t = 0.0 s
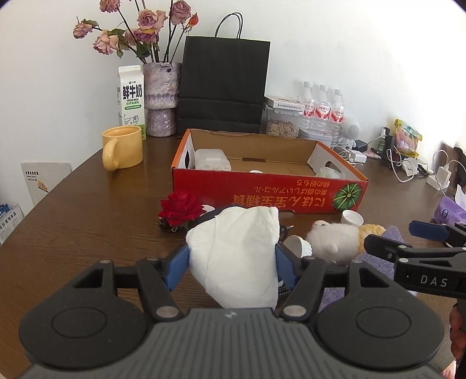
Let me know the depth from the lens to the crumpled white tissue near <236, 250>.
The crumpled white tissue near <236, 250> lies at roughly 138 millimeters from the camera.
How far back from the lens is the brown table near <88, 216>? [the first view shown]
The estimated depth of the brown table near <88, 216> from the camera is 285 millimeters.
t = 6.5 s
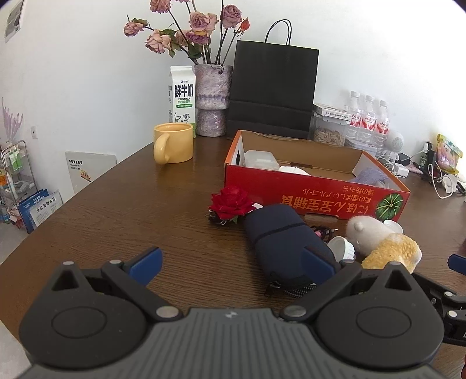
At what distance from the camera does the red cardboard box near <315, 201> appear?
In camera coordinates, the red cardboard box near <315, 201> has a depth of 314 millimeters.
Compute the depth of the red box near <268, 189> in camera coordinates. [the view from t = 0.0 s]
The distance between the camera and the red box near <268, 189> comes out to 313 millimeters.
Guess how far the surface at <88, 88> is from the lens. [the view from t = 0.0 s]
The image puts the surface at <88, 88> at a depth of 635 millimeters.
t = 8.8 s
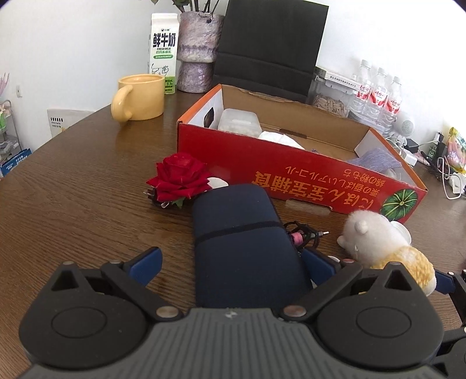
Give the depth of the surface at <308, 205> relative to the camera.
The estimated depth of the surface at <308, 205> from the camera is 247 millimeters.
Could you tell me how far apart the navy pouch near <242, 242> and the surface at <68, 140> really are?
Straight-line distance, the navy pouch near <242, 242> to the surface at <68, 140>: 348 millimeters.
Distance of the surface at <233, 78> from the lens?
The distance from the camera to the surface at <233, 78> is 513 millimeters.
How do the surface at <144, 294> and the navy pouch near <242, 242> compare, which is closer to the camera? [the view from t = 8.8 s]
Looking at the surface at <144, 294> and the navy pouch near <242, 242>, what sits nearer the lens is the surface at <144, 294>.
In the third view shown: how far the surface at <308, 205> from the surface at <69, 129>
Going straight from the surface at <308, 205> to the surface at <69, 129> covers 432 millimeters.
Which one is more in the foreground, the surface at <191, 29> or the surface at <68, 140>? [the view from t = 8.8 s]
The nearer to the camera, of the surface at <191, 29> and the surface at <68, 140>, is the surface at <68, 140>.
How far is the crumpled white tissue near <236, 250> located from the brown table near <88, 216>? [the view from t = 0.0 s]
A string stretched from the crumpled white tissue near <236, 250> to the brown table near <88, 216> would measure 271 millimeters.
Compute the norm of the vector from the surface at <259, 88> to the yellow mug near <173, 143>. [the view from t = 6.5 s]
Measured in 3D, the distance from the surface at <259, 88> to the yellow mug near <173, 143> is 322 millimeters.
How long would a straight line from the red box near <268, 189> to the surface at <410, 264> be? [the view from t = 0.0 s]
The surface at <410, 264> lies at a distance from the red box near <268, 189> of about 226 millimeters.
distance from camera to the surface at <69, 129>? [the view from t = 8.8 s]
From the lens, the surface at <69, 129> is about 317 millimeters away.
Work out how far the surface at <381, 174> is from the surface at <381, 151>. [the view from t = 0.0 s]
distance from the surface at <381, 174> to the surface at <381, 151> is roughly 234 millimeters
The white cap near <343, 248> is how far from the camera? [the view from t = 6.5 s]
Along the camera's viewing axis, the white cap near <343, 248> is 192 millimeters out.
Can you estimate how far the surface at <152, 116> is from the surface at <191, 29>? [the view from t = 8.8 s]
The surface at <191, 29> and the surface at <152, 116> sit about 281 millimeters from each other.
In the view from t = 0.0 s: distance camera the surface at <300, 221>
From the lens, the surface at <300, 221> is about 327 millimeters away.
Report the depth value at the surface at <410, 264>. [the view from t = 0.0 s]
The image puts the surface at <410, 264> at a depth of 104 millimeters.
